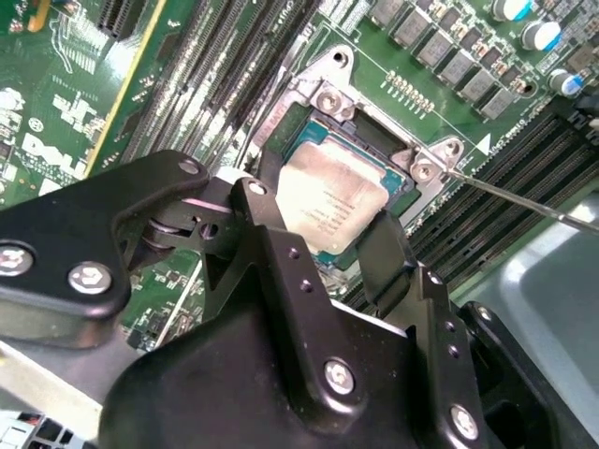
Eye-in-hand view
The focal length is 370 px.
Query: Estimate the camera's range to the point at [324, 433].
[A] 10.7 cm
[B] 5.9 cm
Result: [B] 5.9 cm
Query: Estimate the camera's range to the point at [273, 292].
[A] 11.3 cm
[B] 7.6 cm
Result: [B] 7.6 cm
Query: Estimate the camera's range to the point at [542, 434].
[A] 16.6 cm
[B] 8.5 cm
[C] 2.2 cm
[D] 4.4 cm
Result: [B] 8.5 cm
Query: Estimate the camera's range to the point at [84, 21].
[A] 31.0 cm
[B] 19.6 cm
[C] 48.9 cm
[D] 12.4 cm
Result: [D] 12.4 cm
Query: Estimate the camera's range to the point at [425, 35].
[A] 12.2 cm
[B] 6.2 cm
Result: [A] 12.2 cm
